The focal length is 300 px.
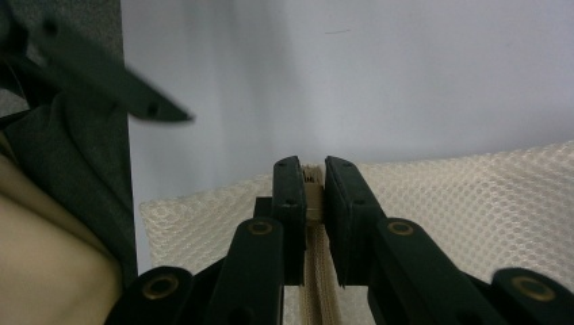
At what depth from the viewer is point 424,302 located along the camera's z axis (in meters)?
0.047

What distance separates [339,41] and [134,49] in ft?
0.368

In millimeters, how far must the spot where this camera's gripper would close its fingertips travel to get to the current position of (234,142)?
54

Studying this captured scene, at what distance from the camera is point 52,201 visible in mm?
217

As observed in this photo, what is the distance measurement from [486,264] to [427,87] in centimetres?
8.7

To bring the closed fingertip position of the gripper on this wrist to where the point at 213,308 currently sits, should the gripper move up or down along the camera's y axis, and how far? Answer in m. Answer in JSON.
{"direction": "down", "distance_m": 0.017}

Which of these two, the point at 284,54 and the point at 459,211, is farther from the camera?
the point at 284,54

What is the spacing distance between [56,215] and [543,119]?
307 millimetres

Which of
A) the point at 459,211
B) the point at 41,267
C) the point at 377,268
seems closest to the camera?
the point at 377,268

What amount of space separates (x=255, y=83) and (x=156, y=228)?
8.5 centimetres

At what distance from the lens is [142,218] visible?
0.131 meters

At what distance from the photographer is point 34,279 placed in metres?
0.189

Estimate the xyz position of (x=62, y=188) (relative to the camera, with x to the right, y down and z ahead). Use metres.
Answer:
(-0.172, 0.021, 0.225)

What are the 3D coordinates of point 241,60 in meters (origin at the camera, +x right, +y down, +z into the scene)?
(-0.024, -0.055, 0.158)

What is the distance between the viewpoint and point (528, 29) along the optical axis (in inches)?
6.06

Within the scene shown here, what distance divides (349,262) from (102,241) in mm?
228

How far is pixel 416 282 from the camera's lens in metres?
0.051

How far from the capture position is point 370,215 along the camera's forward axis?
7.1cm

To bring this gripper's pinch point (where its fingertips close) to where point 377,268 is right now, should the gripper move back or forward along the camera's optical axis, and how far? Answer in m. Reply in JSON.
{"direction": "back", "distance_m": 0.042}

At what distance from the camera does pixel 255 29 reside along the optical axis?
160 millimetres

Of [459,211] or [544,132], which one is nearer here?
[459,211]

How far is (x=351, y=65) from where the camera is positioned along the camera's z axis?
0.506 feet

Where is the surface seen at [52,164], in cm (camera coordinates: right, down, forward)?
(-17.9, 0.2, 22.3)

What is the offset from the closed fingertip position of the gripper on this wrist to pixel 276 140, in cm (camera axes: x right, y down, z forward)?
(-1.4, -1.8, 3.7)

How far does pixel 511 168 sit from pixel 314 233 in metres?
0.085

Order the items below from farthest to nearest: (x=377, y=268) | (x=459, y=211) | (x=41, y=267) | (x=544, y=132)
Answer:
(x=41, y=267), (x=544, y=132), (x=459, y=211), (x=377, y=268)
